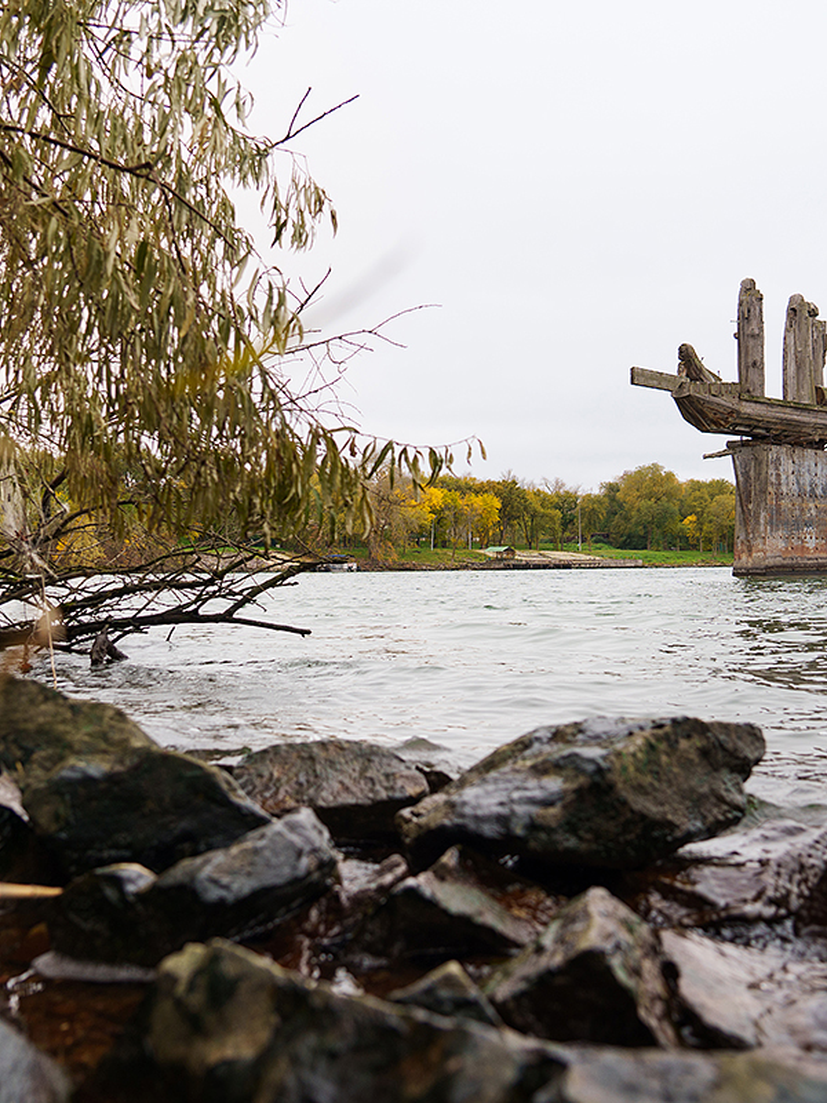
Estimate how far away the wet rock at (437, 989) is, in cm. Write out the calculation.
Endpoints: (388, 994), (503, 1024)
Physical size ≈ 27.2 cm
Size in the image = √((503 − 388)² + (1024 − 994)²) = 119 px
Focal length ≈ 850 px
Distance = focal length × physical size / size in the image = 850 × 27.2 / 119 = 194.3 cm
